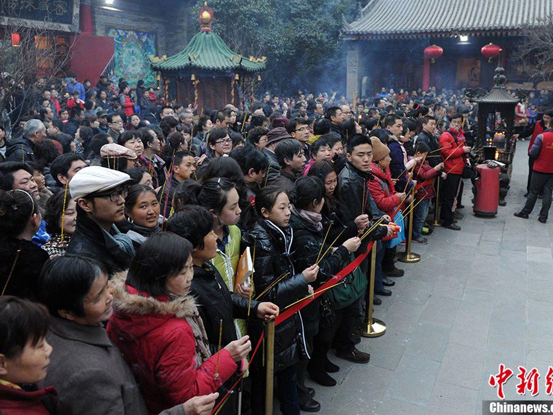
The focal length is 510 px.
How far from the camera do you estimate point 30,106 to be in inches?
308

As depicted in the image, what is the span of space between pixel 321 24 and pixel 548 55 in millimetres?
9092

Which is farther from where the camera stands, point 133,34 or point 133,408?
point 133,34

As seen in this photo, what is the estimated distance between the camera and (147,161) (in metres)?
4.91

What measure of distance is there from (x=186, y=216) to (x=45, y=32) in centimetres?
1029

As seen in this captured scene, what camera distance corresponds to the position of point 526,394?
3.33m

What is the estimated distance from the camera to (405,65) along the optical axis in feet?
68.9

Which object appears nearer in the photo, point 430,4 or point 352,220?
point 352,220

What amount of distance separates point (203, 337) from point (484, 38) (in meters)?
20.3

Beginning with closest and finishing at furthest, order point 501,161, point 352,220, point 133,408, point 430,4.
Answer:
1. point 133,408
2. point 352,220
3. point 501,161
4. point 430,4

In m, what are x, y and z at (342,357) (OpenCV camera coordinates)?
(0.49, 1.11, 3.79)

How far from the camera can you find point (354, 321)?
3.85 meters

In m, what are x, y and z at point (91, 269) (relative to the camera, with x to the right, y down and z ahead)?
(-0.62, 0.21, 1.70)

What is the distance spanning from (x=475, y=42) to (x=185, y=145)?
17481 mm

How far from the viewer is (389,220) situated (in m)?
4.08

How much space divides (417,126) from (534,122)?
12.1m

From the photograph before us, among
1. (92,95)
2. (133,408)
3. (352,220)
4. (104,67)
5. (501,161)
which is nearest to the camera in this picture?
(133,408)

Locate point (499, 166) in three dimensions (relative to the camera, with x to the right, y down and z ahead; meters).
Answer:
(3.17, -0.58, 7.31)

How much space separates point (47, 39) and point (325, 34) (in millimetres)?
14311

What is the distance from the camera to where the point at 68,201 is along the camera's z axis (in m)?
2.77

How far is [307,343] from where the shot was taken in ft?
10.1

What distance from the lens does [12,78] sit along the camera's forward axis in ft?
23.0
